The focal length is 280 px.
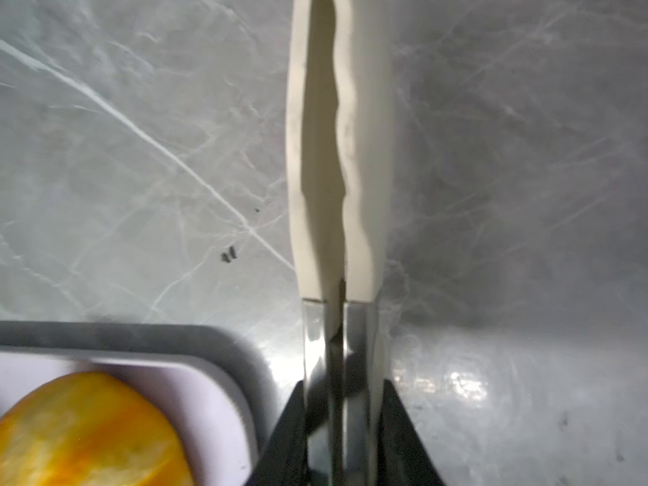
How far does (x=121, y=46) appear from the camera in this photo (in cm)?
14.3

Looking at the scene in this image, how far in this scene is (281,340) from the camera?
0.459 ft

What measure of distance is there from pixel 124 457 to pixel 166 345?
0.05 m

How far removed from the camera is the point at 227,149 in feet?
0.44

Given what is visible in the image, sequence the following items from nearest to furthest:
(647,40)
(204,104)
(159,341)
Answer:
(647,40) < (204,104) < (159,341)

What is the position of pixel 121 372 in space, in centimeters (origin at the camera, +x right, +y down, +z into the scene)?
(-11.3, 6.8, 17.0)

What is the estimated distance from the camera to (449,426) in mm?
121

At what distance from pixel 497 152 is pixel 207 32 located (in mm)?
132

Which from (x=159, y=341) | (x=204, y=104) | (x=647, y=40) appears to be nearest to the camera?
(x=647, y=40)

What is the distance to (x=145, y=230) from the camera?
0.15m

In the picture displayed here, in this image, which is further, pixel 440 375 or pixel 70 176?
pixel 70 176

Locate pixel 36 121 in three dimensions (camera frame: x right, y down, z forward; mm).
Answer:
(-160, -64, 167)

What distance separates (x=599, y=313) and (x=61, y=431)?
0.23m

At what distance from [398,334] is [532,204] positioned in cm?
7.0

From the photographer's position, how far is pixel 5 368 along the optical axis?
0.20m

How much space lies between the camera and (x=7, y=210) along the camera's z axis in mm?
186

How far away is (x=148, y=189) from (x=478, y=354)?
0.562ft

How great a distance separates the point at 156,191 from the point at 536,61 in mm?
172

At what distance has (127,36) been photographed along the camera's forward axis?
0.14m

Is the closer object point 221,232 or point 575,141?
point 575,141

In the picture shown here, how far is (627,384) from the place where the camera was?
9.8cm

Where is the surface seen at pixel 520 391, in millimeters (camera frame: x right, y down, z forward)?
(79, 55, 110)
